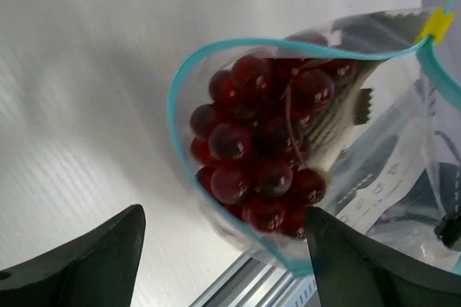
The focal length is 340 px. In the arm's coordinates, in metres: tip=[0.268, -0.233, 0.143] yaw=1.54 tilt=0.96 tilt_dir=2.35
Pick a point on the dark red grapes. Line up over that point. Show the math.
Dark red grapes: at (260, 156)
Spot straight below the gripper: (95, 163)
Offset right in the image ≈ 0.024 m
Offset up in the image ≈ 0.022 m
Image right, in the arm's axes = (cos(yaw), sin(yaw)) = (cos(1.54), sin(1.54)) = (0.031, 1.000)
Image up, in the arm's axes = (-sin(yaw), cos(yaw)) = (-1.000, 0.031)
Move = offset right × image right + offset up × image up = 0.024 × (0.031, 1.000) + 0.022 × (-1.000, 0.031) = (-0.021, 0.025) m
New position = tip + move = (0.268, -0.233) + (-0.021, 0.025) = (0.247, -0.208) m
Length of the move = √((-0.021)² + 0.025²) = 0.033 m
Lined up already (within 0.02 m)? 0.033 ≥ 0.02, so no
